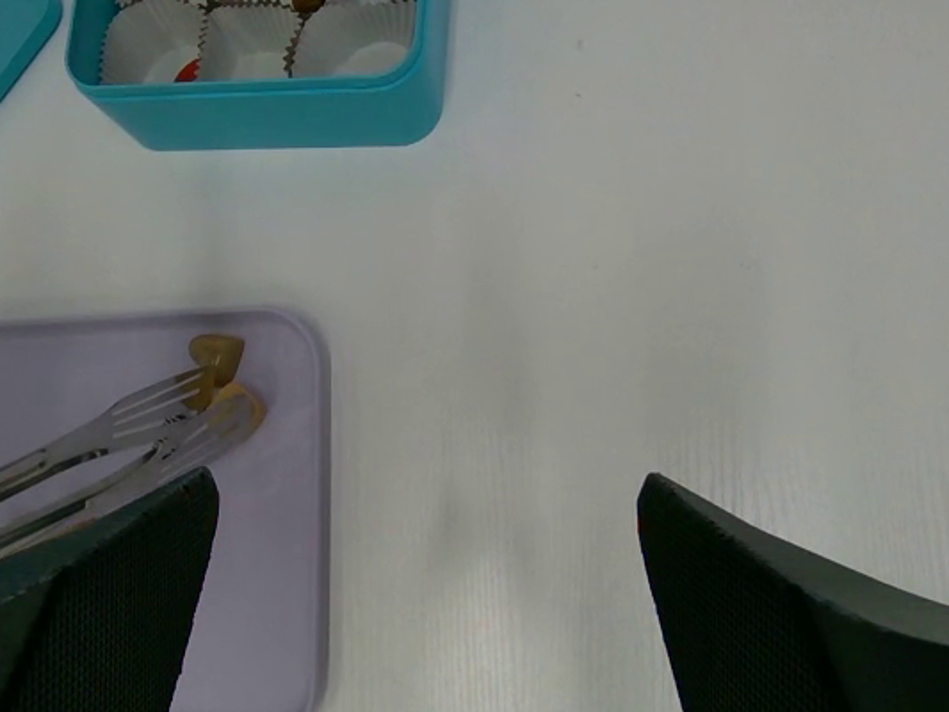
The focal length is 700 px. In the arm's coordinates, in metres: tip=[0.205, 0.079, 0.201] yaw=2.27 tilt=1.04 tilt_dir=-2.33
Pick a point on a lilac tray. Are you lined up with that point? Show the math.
Lilac tray: pixel (32, 380)
Going straight down, the gripper lands at: (505, 502)
Gap right in the picture ~ -0.261 m
Gap up in the picture ~ 0.066 m
Picture right, in the arm's axes = (cos(yaw), sin(yaw)) = (cos(2.27), sin(2.27)) = (-0.644, 0.765)
Picture up, in the arm's axes = (-sin(yaw), cos(yaw)) = (-0.765, -0.644)
Move = gap right * picture right + gap up * picture up = -0.261 * (-0.644, 0.765) + 0.066 * (-0.765, -0.644) = (0.118, -0.242) m
New position = tip + move = (0.205, 0.079) + (0.118, -0.242) = (0.323, -0.163) m
Distance to move = sqrt(0.118**2 + (-0.242)**2) = 0.269 m
Lined up (within 0.02 m)? 0.269 >= 0.02, so no
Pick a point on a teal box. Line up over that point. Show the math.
Teal box: pixel (392, 107)
Going straight down, the gripper lands at: (505, 502)
Gap right in the picture ~ -0.048 m
Gap up in the picture ~ 0.187 m
Picture right, in the arm's axes = (cos(yaw), sin(yaw)) = (cos(2.27), sin(2.27)) = (-0.644, 0.765)
Picture up, in the arm's axes = (-sin(yaw), cos(yaw)) = (-0.765, -0.644)
Move = gap right * picture right + gap up * picture up = -0.048 * (-0.644, 0.765) + 0.187 * (-0.765, -0.644) = (-0.112, -0.157) m
New position = tip + move = (0.205, 0.079) + (-0.112, -0.157) = (0.093, -0.078) m
Distance to move = sqrt((-0.112)**2 + (-0.157)**2) = 0.193 m
Lined up already (within 0.02 m)? 0.193 >= 0.02, so no
